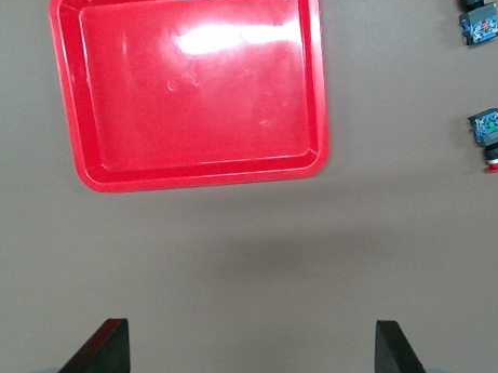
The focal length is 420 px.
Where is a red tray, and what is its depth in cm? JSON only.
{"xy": [191, 76], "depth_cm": 54.5}
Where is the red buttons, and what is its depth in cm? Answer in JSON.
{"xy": [474, 8], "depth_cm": 50.2}
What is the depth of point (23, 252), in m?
0.596
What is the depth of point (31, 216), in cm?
58.6
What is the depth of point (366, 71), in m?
0.538
